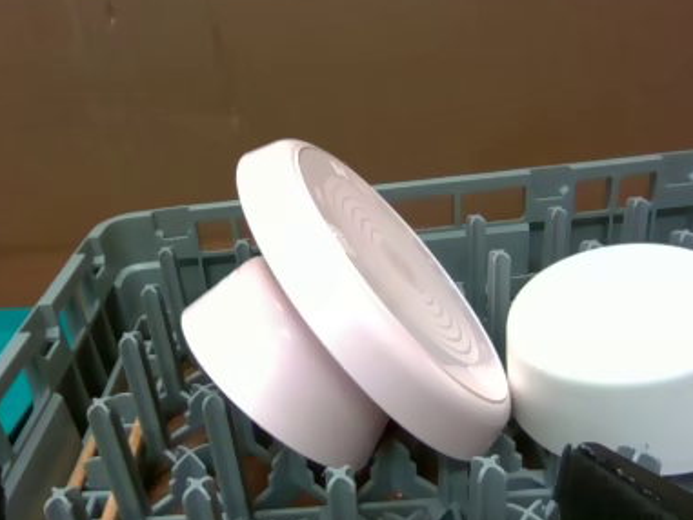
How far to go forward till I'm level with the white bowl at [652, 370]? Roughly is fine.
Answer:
It's 0.12 m.
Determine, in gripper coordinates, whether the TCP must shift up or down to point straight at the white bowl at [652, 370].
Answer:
Go down.
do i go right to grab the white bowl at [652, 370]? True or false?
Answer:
True.
